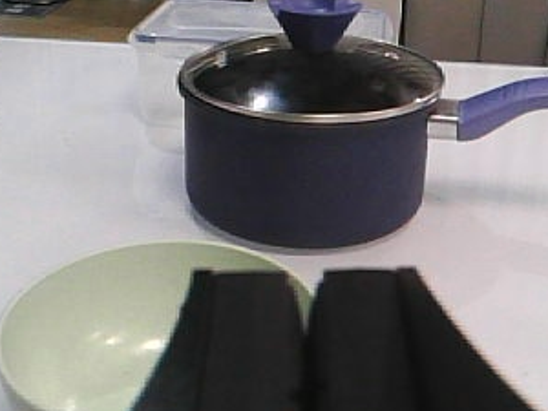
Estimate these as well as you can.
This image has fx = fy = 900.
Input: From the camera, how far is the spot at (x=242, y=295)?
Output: I'd estimate 10.8 cm.
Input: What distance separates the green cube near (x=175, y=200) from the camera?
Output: I don't see a green cube.
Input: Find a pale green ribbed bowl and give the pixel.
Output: (x=103, y=344)
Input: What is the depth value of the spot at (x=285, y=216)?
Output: Around 54.6 cm.
